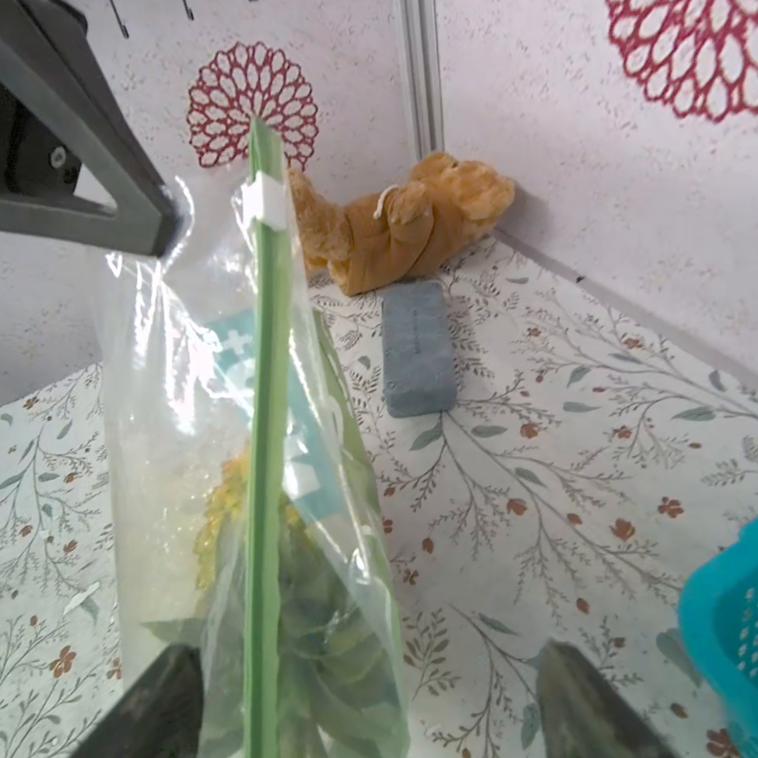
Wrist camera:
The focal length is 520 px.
**Can you see if the green zip strip is left of the fingertips? Yes or no?**
Yes

**Gripper-frame vertical error to the green zip strip?**
0.077 metres up

**find the forward offset of the green zip strip from the fingertips along the gripper's pointing direction**
Approx. 0.089 metres

